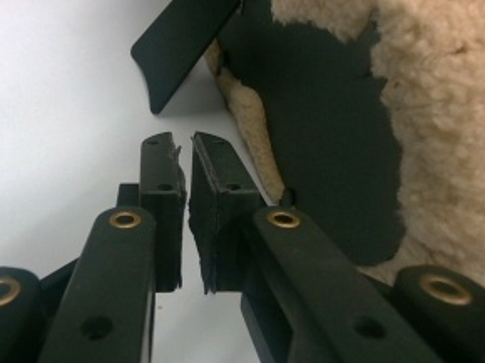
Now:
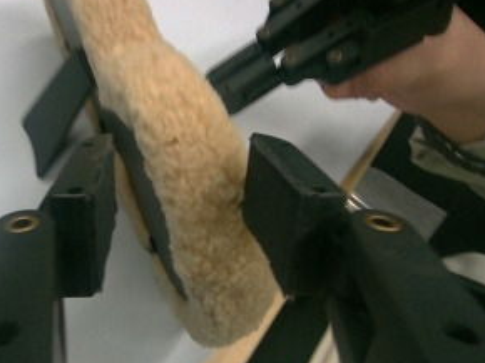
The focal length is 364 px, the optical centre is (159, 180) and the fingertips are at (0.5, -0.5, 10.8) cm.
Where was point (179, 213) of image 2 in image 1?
[463, 152]
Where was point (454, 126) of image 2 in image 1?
out of view
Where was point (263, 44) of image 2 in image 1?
out of view
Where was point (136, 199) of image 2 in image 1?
[271, 145]
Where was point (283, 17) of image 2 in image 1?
out of view
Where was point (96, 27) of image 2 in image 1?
out of view
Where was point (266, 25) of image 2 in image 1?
out of view
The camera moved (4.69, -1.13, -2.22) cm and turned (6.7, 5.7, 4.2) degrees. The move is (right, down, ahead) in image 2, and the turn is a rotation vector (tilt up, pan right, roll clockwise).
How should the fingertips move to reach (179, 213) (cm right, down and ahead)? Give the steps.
In image 1: (463, 152)
Lens distortion: small
Corrected for the turn = (463, 152) rotated by (-6.7, -5.7, -4.2) degrees = (404, 176)
Disparity in x = 404 - 179 = 225 px
Pixels from centre = 404 - 159 = 245 px
Depth = (focal length * move right - pixels from centre * move ahead) / disparity = (364 * 4.69 - 245 * (-2.22)) / 225 = (1707.16 - (-543.9)) / 225 = 2251.06 / 225 = 10.0 cm
Right of the camera = (x - centre x) * depth / focal length = (179 - 159) * 10.0 / 364 = 0.5 cm
Down from the camera = (y - centre y) * depth / focal length = (213 - 180) * 10.0 / 364 = 0.9 cm
Offset = (right, down, depth) - fingertips = (0.5, 0.9, 10.0) - (0.5, -0.5, 10.8) = (0.0, 1.4, -0.8) cm
Between the fingers? maybe
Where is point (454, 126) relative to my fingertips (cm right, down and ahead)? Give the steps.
In image 1: out of view, so can't triangulate
Depth ≈ 25.1 cm
Right of the camera ≈ 20.6 cm
Down from the camera ≈ -3.8 cm
Offset = (right, down, depth) - fingertips = (20.6, -3.8, 25.1) - (0.5, -0.5, 10.8) = (20.1, -3.3, 14.3) cm
Between the fingers? no
